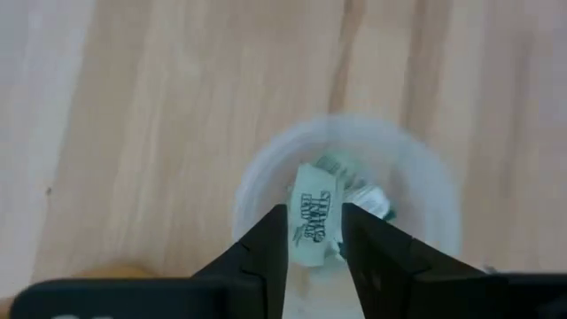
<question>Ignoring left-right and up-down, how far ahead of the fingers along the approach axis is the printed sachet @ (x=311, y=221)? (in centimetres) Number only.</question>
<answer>4</answer>
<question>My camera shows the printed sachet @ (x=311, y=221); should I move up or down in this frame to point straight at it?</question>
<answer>down</answer>
